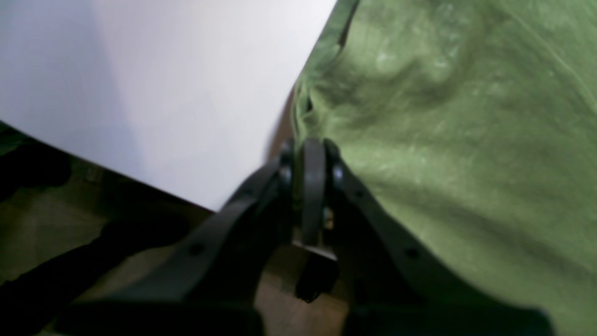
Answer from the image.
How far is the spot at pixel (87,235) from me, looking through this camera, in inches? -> I'd say 32.0 in.
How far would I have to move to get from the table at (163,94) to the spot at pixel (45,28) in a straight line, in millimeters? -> 73 mm
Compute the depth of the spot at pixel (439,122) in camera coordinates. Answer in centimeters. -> Its depth is about 14.7 cm.
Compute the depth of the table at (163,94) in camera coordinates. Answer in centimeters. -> Its depth is about 14.6 cm.
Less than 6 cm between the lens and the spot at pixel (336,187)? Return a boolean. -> false
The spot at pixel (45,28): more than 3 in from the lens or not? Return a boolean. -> true
